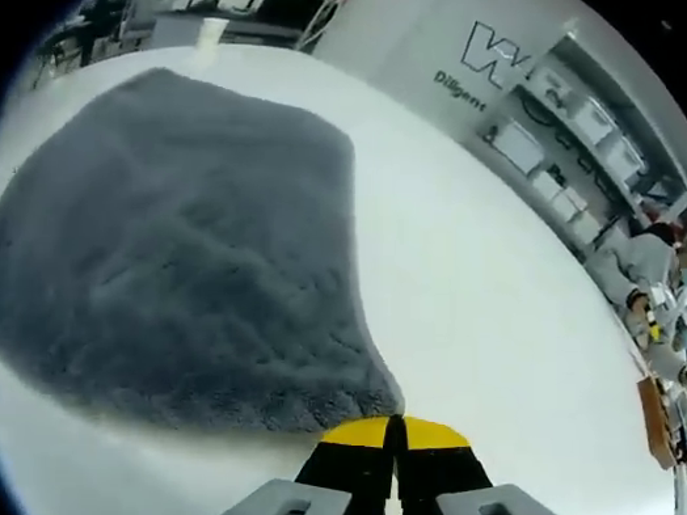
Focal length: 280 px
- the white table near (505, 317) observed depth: 25 centimeters.
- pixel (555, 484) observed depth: 12 centimeters.
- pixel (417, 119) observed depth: 70 centimeters.
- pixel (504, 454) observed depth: 14 centimeters.
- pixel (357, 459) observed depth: 7 centimeters.
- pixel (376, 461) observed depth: 6 centimeters.
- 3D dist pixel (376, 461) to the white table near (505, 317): 24 centimeters.
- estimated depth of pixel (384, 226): 25 centimeters.
